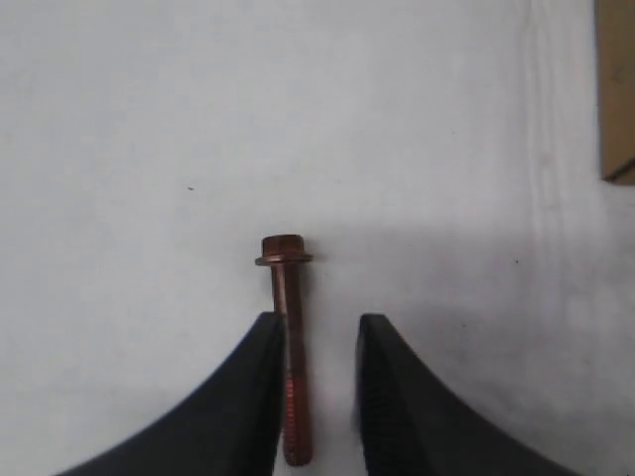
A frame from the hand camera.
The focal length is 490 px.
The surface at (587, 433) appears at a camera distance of 15.9 centimeters.
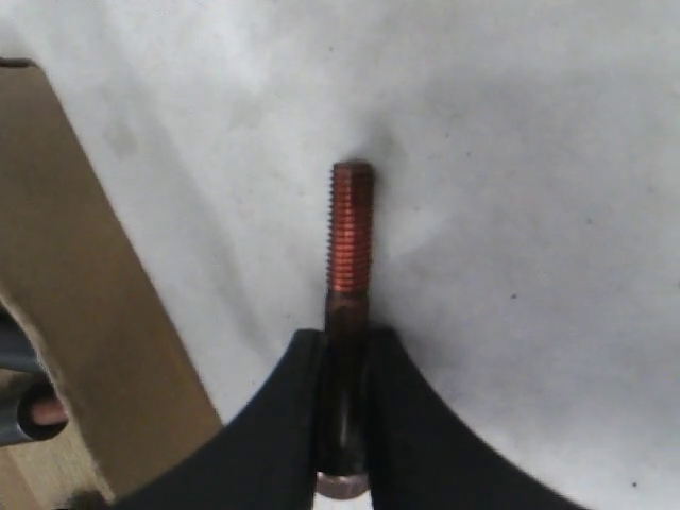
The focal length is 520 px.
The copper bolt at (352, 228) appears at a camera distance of 10.5 centimeters.
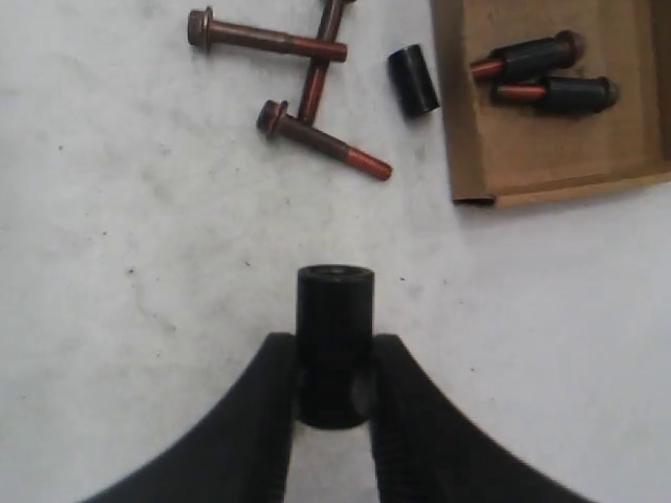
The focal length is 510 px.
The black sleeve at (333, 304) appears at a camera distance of 10.9 centimeters.
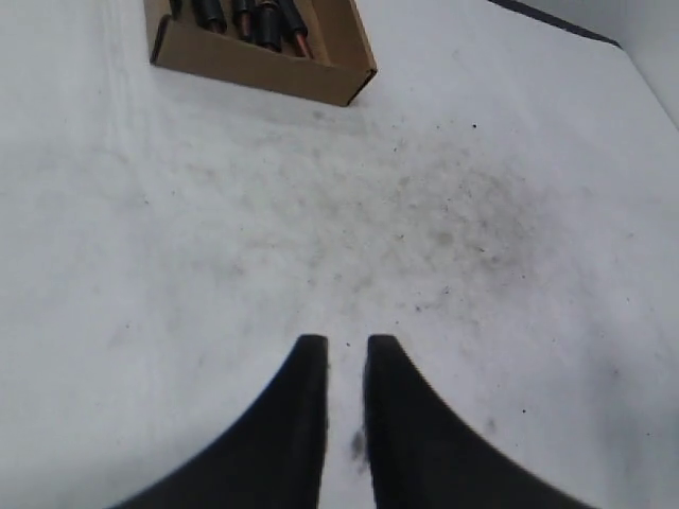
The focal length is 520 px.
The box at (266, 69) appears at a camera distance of 35.2 centimeters.
